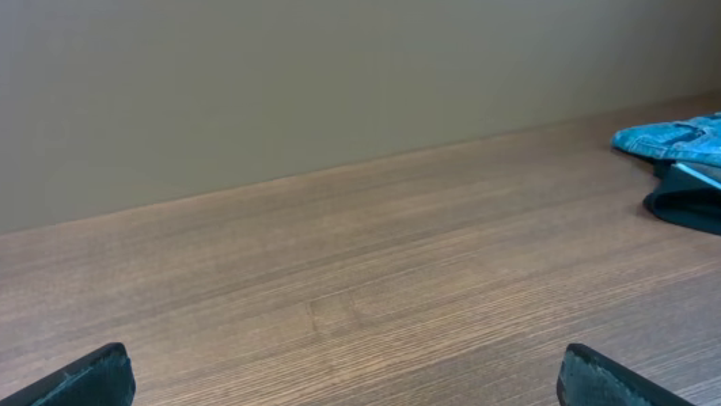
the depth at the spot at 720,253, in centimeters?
41.2
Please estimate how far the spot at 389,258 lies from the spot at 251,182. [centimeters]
26.7
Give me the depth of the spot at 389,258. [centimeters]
43.8
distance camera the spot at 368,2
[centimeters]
56.6
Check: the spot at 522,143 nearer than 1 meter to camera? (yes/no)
yes
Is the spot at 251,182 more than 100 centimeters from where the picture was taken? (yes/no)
no
